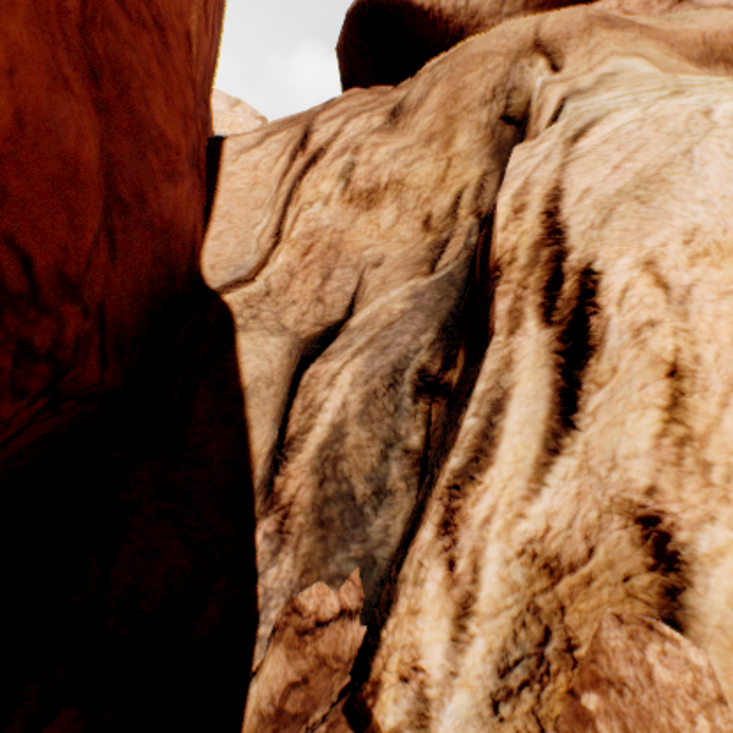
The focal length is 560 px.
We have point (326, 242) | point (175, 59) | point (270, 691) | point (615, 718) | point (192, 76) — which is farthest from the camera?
point (326, 242)

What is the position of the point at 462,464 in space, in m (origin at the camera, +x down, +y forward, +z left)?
(0.52, 3.22, -0.54)

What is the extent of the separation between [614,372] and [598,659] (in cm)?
136

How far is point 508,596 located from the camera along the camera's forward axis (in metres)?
2.82

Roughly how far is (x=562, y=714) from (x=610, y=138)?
349 cm

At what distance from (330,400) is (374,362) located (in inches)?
19.4

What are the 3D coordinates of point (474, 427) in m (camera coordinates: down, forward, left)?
(0.33, 3.29, -0.62)

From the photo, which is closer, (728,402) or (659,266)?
(728,402)

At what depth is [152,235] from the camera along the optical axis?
4.83m

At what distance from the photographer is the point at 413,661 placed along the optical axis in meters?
2.99

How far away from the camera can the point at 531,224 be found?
12.0ft

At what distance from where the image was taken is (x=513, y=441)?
9.96ft

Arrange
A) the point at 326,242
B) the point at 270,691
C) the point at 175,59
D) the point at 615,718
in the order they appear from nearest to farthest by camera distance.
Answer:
the point at 615,718 → the point at 270,691 → the point at 175,59 → the point at 326,242

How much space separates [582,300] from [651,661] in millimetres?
1769

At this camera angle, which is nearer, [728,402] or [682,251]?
[728,402]

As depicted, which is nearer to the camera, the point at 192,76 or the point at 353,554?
the point at 353,554

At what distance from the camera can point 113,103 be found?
155 inches

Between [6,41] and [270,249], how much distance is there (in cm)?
388

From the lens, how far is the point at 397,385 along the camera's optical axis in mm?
4744

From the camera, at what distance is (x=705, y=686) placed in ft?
8.54

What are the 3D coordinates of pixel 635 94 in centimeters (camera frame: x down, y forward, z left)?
(-238, 460, -234)

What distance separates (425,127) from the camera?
6.22m

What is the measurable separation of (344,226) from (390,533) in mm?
3290
